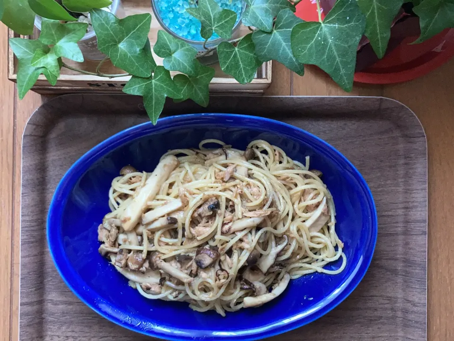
the wooden crate edge located at x=119, y=81 / the green ivy leaf located at x=125, y=40 larger	the wooden crate edge
the cooked pasta located at x=221, y=227 breadth	18.8 centimeters
the sliced mushroom located at x=148, y=192 overall length	7.0 centimeters
Distance (the wooden crate edge located at x=119, y=81, the green ivy leaf located at x=125, y=40)	4.8 centimeters
